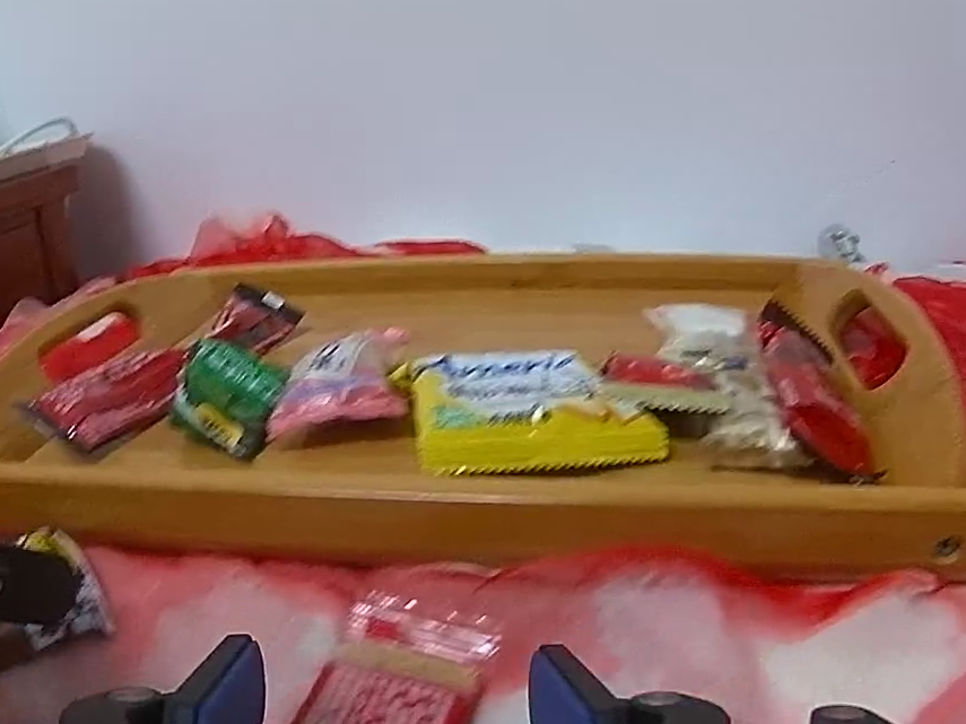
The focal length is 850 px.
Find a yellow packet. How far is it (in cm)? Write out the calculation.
Position in the image: (537, 408)
Opposite edges: (413, 416), (634, 406)
Span in the image = √((634 - 413)² + (416 - 406)²) = 221 px
Physical span ≈ 6.8 cm
Depth = focal length × physical span / span in the image = 850 × 6.8 / 221 = 26.2 cm
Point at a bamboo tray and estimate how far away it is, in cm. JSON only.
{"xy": [355, 499], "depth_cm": 22.3}
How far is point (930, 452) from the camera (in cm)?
20.8
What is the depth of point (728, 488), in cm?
20.0
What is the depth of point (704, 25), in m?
0.563
